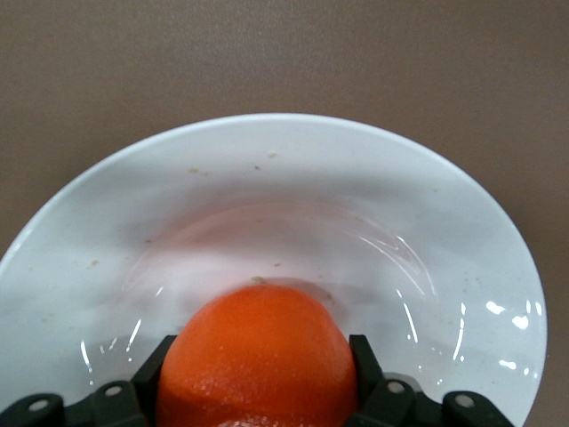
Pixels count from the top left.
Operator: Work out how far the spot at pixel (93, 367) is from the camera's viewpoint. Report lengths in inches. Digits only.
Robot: 6.0
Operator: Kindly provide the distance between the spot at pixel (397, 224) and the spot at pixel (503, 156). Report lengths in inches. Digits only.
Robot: 2.2
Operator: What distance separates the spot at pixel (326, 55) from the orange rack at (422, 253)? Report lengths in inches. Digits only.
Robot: Not in this picture
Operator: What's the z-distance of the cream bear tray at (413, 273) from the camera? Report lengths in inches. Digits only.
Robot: Not in the image
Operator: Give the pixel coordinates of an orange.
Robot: (256, 359)
